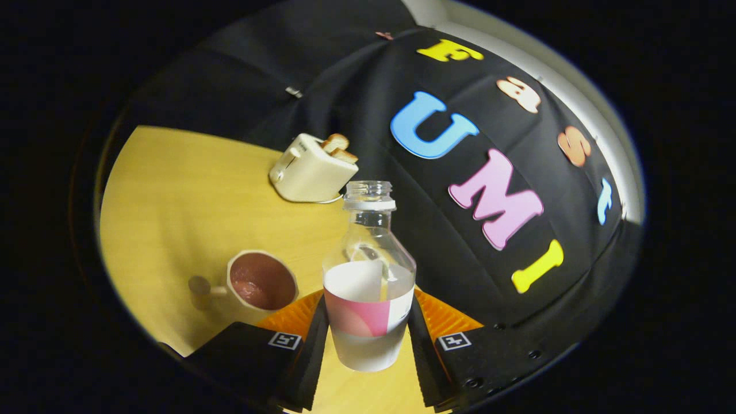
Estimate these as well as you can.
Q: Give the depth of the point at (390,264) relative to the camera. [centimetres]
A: 9.9 centimetres.
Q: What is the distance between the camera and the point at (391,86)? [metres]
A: 0.699 metres.
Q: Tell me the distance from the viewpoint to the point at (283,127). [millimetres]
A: 870 millimetres.
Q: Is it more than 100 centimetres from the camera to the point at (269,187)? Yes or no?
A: No.
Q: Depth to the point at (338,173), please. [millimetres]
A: 495 millimetres.
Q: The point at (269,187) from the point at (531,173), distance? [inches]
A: 36.2 inches.
